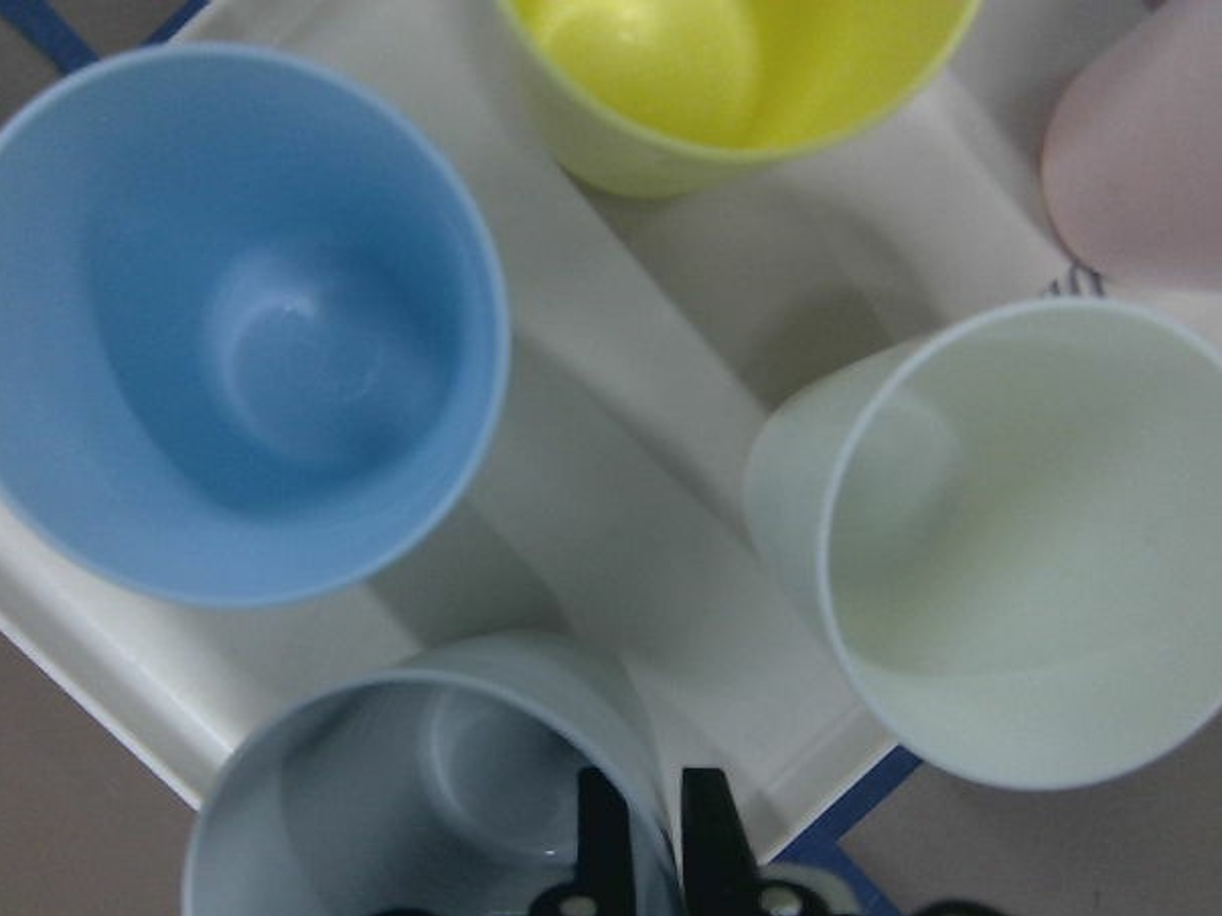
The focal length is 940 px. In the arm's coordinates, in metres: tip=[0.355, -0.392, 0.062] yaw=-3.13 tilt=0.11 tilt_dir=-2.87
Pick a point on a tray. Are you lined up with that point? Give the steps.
Tray: pixel (669, 319)
Going straight down, the gripper lands at: (651, 827)
Gap right in the picture: about 0.016 m
Gap up in the picture: about 0.092 m
Picture right, in the arm's axes = (cos(yaw), sin(yaw)) = (cos(-3.13), sin(-3.13)) = (-1.000, -0.012)
Picture up, in the arm's axes = (-sin(yaw), cos(yaw)) = (0.012, -1.000)
Move = gap right * picture right + gap up * picture up = 0.016 * (-1.000, -0.012) + 0.092 * (0.012, -1.000) = (-0.015, -0.092) m
New position = tip + move = (0.355, -0.392) + (-0.015, -0.092) = (0.340, -0.484) m
Distance to move = sqrt((-0.015)^2 + (-0.092)^2) = 0.093 m
Lined up (within 0.02 m)? 0.093 >= 0.02, so no
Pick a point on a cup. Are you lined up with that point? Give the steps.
Cup: pixel (223, 339)
Going straight down, the gripper lands at: (651, 827)
Gap right in the picture: about -0.080 m
Gap up in the picture: about 0.088 m
Picture right, in the arm's axes = (cos(yaw), sin(yaw)) = (cos(-3.13), sin(-3.13)) = (-1.000, -0.012)
Picture up, in the arm's axes = (-sin(yaw), cos(yaw)) = (0.012, -1.000)
Move = gap right * picture right + gap up * picture up = -0.080 * (-1.000, -0.012) + 0.088 * (0.012, -1.000) = (0.081, -0.087) m
New position = tip + move = (0.355, -0.392) + (0.081, -0.087) = (0.436, -0.479) m
Distance to move = sqrt(0.081^2 + (-0.087)^2) = 0.119 m
Lined up (within 0.02 m)? 0.119 >= 0.02, so no
